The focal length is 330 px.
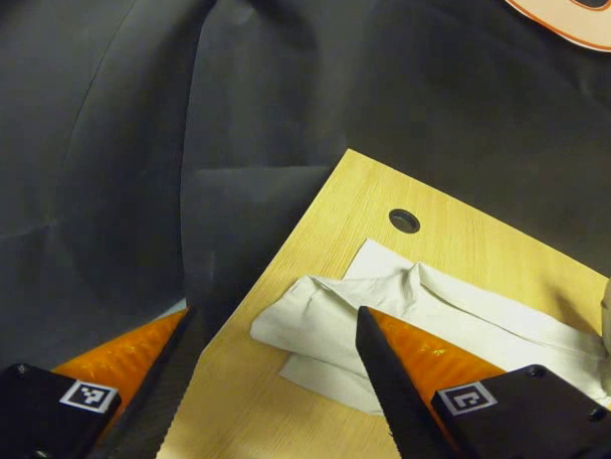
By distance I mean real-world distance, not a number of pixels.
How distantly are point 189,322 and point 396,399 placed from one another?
3.74 inches

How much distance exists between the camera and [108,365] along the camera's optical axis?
0.09 metres

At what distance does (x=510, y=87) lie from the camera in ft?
0.66

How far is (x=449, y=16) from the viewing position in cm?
17.8

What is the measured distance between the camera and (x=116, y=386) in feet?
0.26

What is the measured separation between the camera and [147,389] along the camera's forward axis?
0.08 metres

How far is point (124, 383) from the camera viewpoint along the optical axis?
0.269 feet

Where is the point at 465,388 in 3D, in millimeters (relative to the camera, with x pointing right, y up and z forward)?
(48, -56, 77)

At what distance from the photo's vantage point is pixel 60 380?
2.60 inches

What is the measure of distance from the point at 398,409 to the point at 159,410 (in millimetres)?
80

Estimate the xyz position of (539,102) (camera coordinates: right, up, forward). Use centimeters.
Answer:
(20.2, 11.0, 19.8)

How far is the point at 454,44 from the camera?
0.20 meters

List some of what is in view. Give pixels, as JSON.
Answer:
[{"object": "trousers", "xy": [442, 314]}, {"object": "table", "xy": [261, 440]}]
